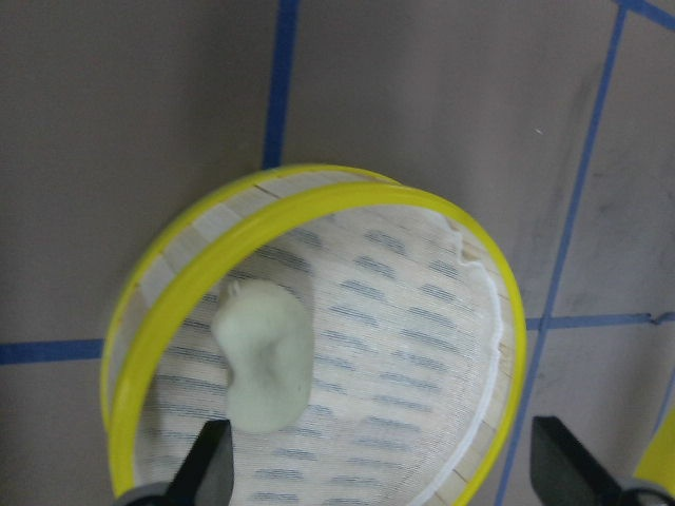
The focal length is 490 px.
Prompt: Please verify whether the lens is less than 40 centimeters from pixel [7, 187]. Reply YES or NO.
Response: YES

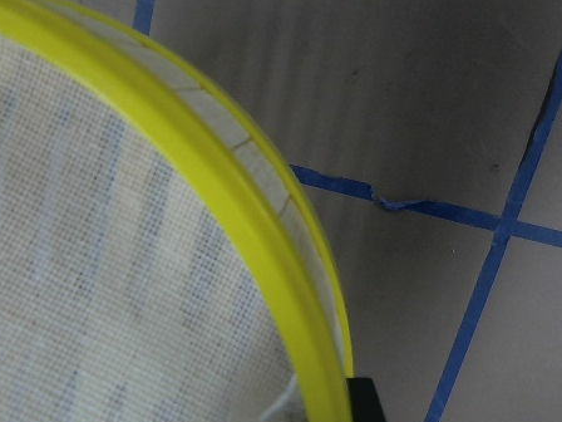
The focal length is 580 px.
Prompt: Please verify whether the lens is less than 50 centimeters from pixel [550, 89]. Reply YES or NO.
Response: YES

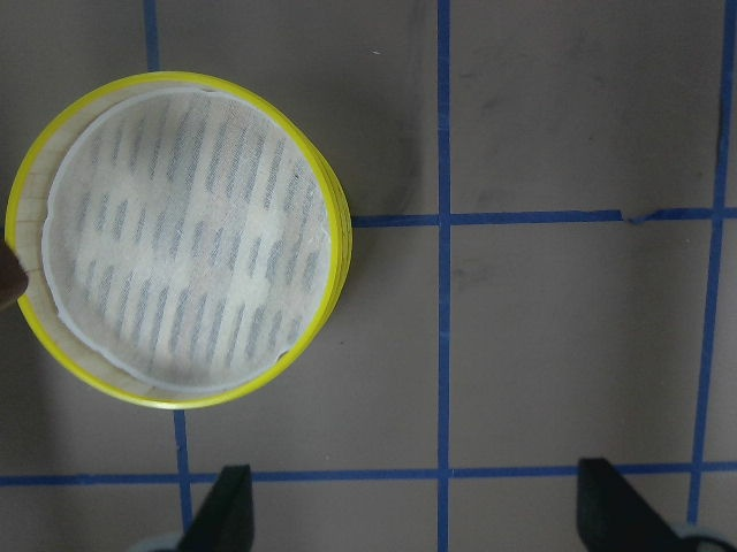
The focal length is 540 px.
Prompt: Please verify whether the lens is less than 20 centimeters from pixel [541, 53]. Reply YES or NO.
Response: NO

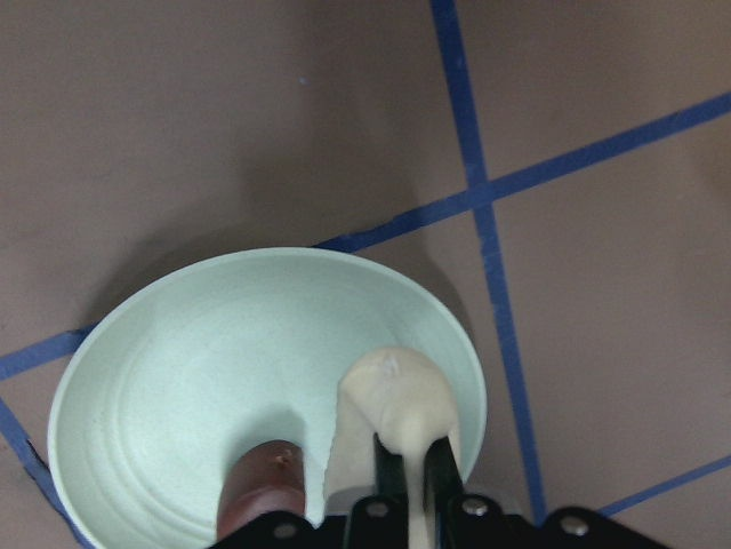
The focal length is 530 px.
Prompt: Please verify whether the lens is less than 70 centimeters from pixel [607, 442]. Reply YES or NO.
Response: YES

